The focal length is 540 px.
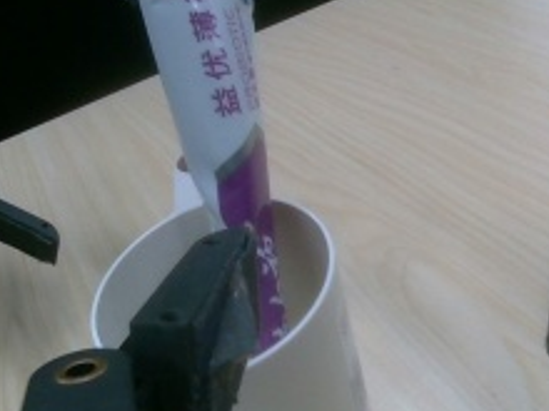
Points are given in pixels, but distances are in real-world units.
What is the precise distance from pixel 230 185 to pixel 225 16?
0.047 metres

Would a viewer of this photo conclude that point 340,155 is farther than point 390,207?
Yes

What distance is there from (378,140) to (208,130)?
23.9 cm

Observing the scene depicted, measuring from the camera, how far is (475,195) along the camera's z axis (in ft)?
1.011

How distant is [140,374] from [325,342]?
94 millimetres

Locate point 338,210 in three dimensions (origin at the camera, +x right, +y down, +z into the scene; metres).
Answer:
(0.040, 0.003, 0.331)

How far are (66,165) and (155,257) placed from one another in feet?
0.979

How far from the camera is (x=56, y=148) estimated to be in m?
0.492

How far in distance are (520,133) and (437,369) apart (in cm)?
18.8

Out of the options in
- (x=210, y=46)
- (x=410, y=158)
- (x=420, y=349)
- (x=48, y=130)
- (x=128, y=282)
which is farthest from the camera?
(x=48, y=130)

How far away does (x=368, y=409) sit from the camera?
0.703ft

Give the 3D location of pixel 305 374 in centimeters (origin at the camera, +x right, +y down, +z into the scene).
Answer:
(0.9, 4.9, 15.6)

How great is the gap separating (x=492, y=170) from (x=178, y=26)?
23.6 centimetres

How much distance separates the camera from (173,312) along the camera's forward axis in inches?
2.89

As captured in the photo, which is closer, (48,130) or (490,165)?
(490,165)

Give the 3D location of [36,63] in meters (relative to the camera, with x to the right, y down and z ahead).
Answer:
(-0.308, -0.186, 0.772)

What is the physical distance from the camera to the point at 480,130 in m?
0.355

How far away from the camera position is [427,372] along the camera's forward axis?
0.756ft

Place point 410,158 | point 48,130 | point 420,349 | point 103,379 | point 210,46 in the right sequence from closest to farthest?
point 103,379 < point 210,46 < point 420,349 < point 410,158 < point 48,130

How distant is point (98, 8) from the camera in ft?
2.542

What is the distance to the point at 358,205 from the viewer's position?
1.079ft

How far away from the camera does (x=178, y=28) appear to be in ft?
0.485

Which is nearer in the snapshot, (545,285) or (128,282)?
(128,282)
